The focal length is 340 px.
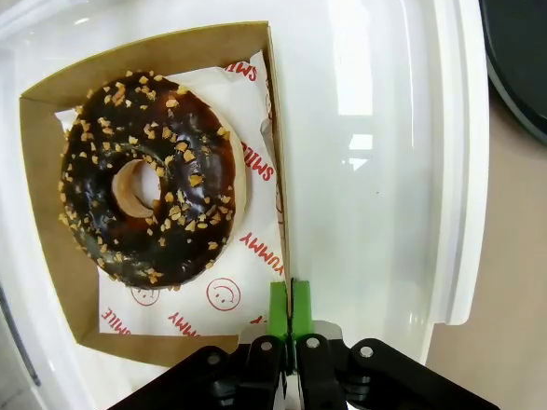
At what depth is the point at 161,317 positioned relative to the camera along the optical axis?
0.172 metres

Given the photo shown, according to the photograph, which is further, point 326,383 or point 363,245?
point 363,245

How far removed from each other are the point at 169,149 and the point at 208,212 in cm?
2.7

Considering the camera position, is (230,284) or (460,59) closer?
(460,59)

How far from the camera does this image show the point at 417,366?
8.6cm

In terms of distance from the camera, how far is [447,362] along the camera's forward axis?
0.532ft

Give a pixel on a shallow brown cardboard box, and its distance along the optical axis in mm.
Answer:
(52, 254), 150 mm

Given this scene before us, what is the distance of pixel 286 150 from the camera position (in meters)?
0.146

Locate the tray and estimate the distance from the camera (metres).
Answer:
[530, 60], 0.116 metres

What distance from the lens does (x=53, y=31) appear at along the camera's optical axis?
0.483ft

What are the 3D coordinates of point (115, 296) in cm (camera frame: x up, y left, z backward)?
(-5.3, 9.0, -17.4)

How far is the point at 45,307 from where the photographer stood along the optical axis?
0.205 metres

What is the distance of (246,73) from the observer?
13.6 centimetres

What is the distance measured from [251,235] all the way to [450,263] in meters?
0.089

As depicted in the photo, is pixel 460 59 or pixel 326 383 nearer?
pixel 326 383

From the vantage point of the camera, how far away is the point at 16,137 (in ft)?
0.572

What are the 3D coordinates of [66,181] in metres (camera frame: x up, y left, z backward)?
(0.010, 0.091, -0.129)

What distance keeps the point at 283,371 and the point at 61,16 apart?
0.201 m
